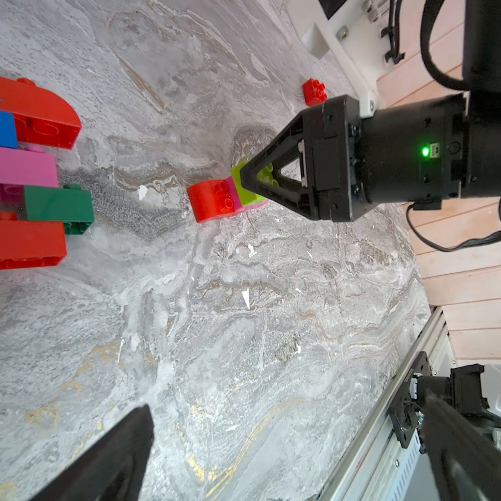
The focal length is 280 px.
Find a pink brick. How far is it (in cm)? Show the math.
Location: (10, 169)
Edges: (15, 204), (18, 149)
Apparent size = sqrt((18 - 15)**2 + (204 - 149)**2) = 55 px
Actual size ~ 3.1 cm
Distance from the camera = focal length * actual size / apparent size = 280 * 3.1 / 55 = 15.8 cm
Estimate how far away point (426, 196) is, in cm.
16.3
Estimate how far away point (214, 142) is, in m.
0.295
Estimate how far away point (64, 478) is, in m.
0.065
